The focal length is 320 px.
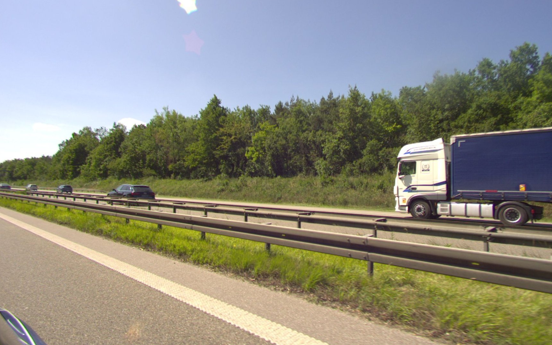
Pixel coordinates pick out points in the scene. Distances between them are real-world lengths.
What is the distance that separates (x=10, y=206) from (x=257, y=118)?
131 feet

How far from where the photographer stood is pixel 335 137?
3641 centimetres

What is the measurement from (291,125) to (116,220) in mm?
36314

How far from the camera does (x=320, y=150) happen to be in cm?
4130

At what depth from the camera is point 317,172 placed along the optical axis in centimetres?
3703

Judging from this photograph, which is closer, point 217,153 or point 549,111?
point 549,111

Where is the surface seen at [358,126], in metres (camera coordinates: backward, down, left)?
(-35.38, -4.94, -9.13)

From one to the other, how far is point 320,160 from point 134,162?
45.7 metres

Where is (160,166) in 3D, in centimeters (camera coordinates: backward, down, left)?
(-7765, -135, 2779)

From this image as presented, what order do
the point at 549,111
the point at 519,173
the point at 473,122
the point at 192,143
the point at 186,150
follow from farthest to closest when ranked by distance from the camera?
the point at 192,143
the point at 186,150
the point at 473,122
the point at 549,111
the point at 519,173

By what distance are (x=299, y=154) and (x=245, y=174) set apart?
331 inches

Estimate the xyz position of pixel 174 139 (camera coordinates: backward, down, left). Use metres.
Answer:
(-61.54, -6.14, 19.37)

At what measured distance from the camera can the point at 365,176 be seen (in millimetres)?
33448

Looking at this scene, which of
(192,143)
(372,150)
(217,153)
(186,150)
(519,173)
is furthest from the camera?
(192,143)

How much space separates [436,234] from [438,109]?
112 ft

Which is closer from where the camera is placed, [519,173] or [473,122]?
[519,173]

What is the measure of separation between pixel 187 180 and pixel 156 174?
12.8 metres

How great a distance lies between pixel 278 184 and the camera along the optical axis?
37.5 m

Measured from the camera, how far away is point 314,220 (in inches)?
314

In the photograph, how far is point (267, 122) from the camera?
187 ft

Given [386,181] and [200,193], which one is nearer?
[386,181]

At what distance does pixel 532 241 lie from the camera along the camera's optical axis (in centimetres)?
503

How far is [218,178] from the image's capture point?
46787mm
